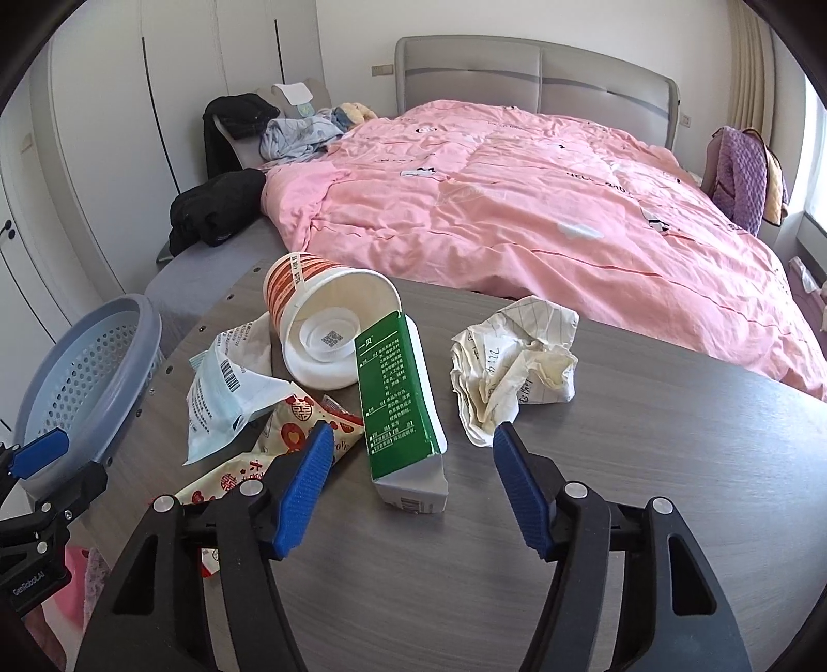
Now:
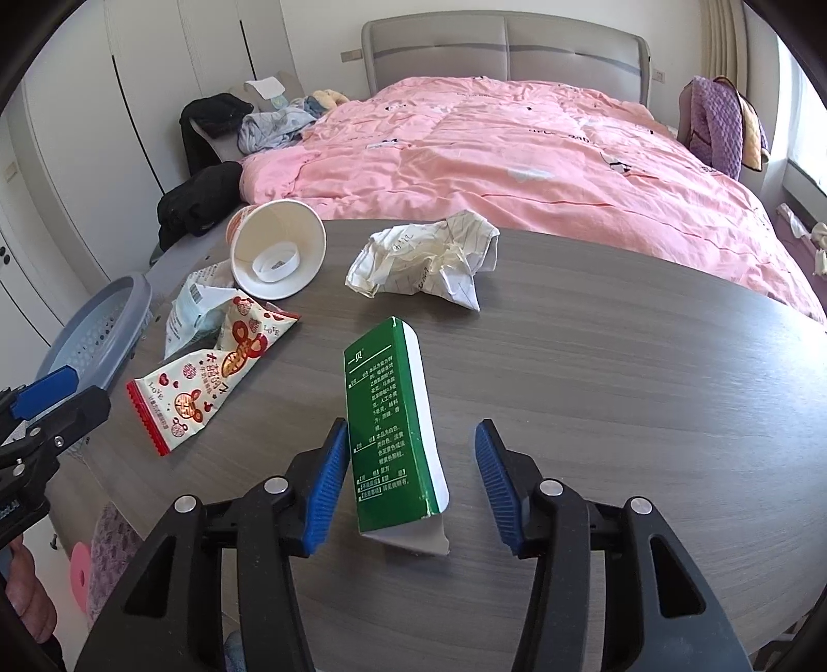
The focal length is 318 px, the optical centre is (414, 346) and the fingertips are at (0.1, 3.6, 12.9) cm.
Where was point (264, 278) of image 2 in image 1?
[316, 355]
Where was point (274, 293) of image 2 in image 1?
[330, 379]
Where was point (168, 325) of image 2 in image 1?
[191, 405]
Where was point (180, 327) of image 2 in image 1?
[209, 419]
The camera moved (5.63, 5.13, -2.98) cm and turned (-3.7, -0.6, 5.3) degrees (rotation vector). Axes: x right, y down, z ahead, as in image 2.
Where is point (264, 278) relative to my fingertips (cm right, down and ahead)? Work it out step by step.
Match in image 1: (316, 355)
Lens distortion: too large to triangulate
Depth ≈ 21.1 cm
Right of the camera ≈ -11.0 cm
Down from the camera ≈ -5.0 cm
Offset = (right, down, depth) − fingertips = (-11.0, -5.0, 21.1) − (0.1, 3.6, 12.9) = (-11.1, -8.6, 8.2) cm
If I closed now, would that point be between the fingertips? no
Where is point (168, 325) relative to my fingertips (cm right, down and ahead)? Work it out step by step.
Match in image 1: (191, 405)
Lens distortion: too large to triangulate
Depth ≈ 17.7 cm
Right of the camera ≈ -17.6 cm
Down from the camera ≈ -1.5 cm
Offset = (right, down, depth) − fingertips = (-17.6, -1.5, 17.7) − (0.1, 3.6, 12.9) = (-17.7, -5.1, 4.8) cm
If I closed now, would that point be between the fingertips? no
